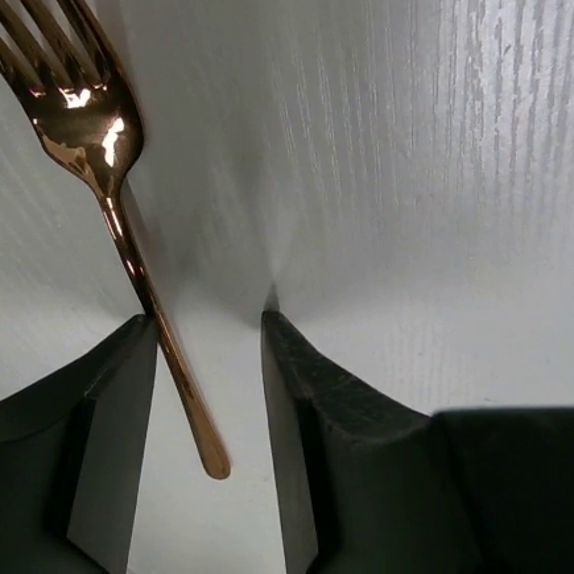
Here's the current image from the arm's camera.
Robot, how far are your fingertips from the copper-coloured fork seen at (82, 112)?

2.7 in

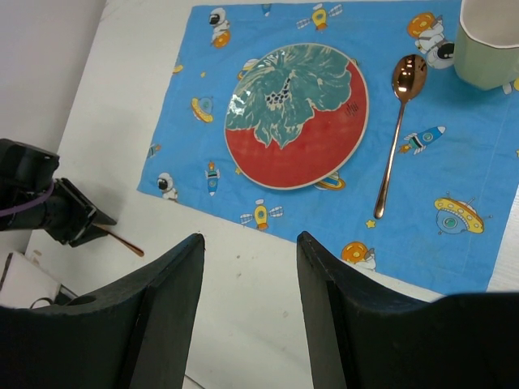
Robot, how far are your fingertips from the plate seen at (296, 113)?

13.8 in

